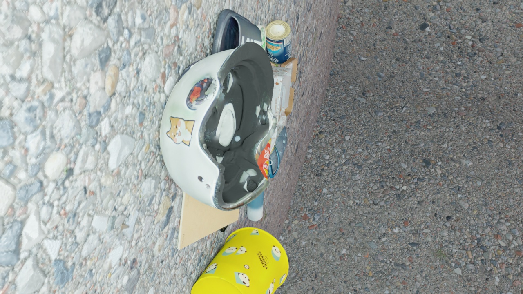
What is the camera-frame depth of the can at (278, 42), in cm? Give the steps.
Opposite edges: (277, 20), (279, 63)
Physical size across the line of sight ≈ 12.7 cm
Apparent size = √((279 − 277)² + (63 − 20)²) = 43 px
Focal length ≈ 370 px
Depth = focal length × physical size / apparent size = 370 × 12.7 / 43 = 109.3 cm
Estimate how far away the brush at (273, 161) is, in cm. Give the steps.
Opposite edges: (276, 148), (270, 178)
Physical size across the line of sight ≈ 10.9 cm
Apparent size = √((276 − 270)² + (178 − 148)²) = 31 px
Depth = focal length × physical size / apparent size = 370 × 10.9 / 31 = 130.1 cm
